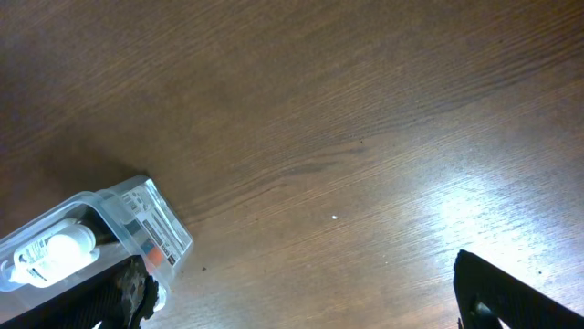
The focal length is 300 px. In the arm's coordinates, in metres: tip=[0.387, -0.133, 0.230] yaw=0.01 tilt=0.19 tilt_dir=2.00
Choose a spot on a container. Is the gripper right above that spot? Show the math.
Container: pixel (126, 213)
Where the gripper would land: (308, 141)
Gap right in the picture ≈ -0.170 m
Gap up in the picture ≈ -0.058 m
Picture right, in the arm's axes = (cos(yaw), sin(yaw)) = (cos(0.01), sin(0.01)) = (1.000, 0.010)
Picture up, in the arm's axes = (-sin(yaw), cos(yaw)) = (-0.010, 1.000)
Move = gap right × picture right + gap up × picture up = -0.170 × (1.000, 0.010) + (-0.058) × (-0.010, 1.000) = (-0.169, -0.060) m
New position = tip + move = (0.387, -0.133) + (-0.169, -0.060) = (0.218, -0.193) m
Length of the move = √((-0.169)² + (-0.060)²) = 0.179 m
Lined up (within 0.02 m)? 0.179 ≥ 0.02, so no
